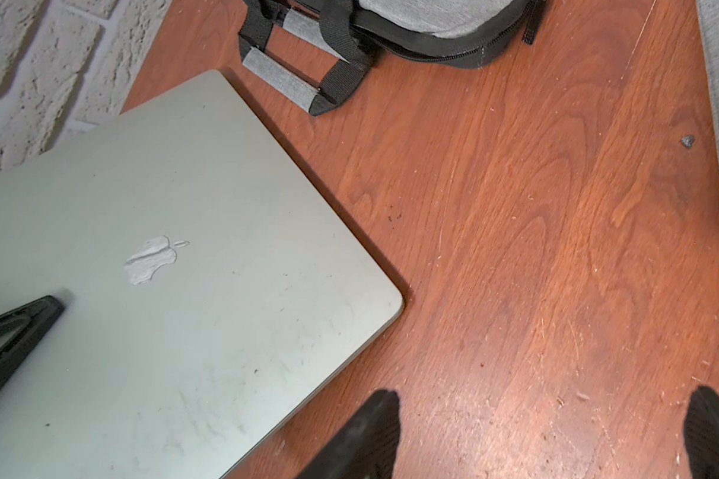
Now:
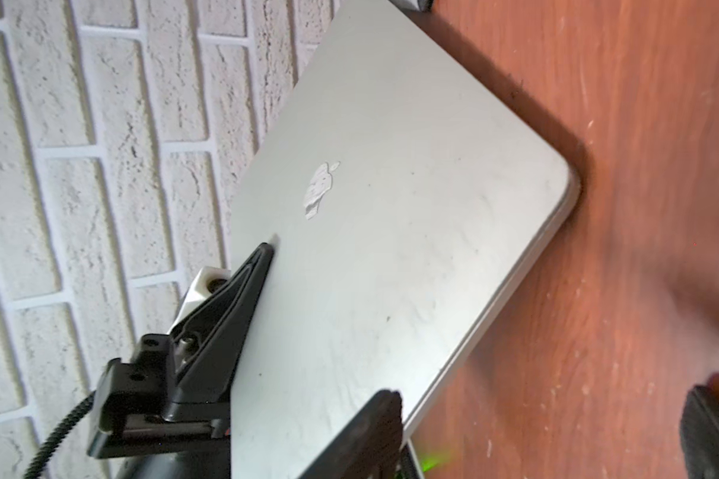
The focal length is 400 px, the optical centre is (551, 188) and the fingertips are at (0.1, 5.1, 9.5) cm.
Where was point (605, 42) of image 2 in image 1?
[457, 226]
